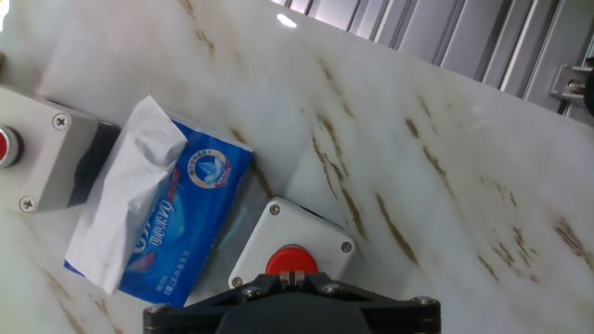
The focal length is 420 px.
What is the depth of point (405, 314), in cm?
11.5
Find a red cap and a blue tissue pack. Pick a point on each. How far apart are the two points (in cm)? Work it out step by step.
Red cap: at (291, 259), depth ≈ 27.1 cm
Blue tissue pack: at (195, 198), depth ≈ 31.6 cm
Difference in the image plane ≈ 8.2 cm
Depth difference = 31.6 − 27.1 = 4.5 cm
Distance = √(difference in the image plane² + depth difference²) = √(8.2² + 4.5²) = 9.4 cm
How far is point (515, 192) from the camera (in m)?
0.373
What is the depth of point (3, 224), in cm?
36.2
